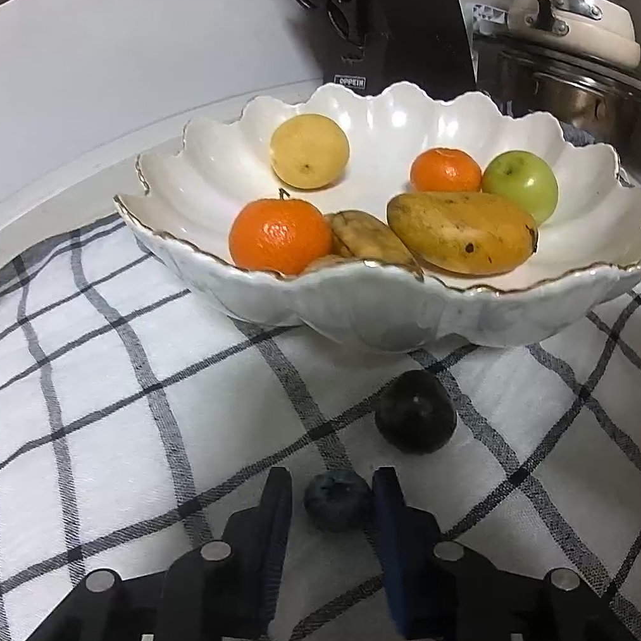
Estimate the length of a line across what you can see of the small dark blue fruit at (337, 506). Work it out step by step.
Actual span ~ 2.0 cm
Edge pixels: (337, 469), (337, 533)
Span in the image = 533 - 469 = 64 px
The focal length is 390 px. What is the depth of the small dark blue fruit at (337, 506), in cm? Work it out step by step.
Distance = focal length * actual span / span in the image = 390 * 2.0 / 64 = 12.2 cm
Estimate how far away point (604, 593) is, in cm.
9.5
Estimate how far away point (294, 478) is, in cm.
13.4
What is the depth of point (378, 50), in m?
0.238
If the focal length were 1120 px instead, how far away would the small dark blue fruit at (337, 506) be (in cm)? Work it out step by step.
Distance = focal length * actual span / span in the image = 1120 * 2.0 / 64 = 35.0 cm
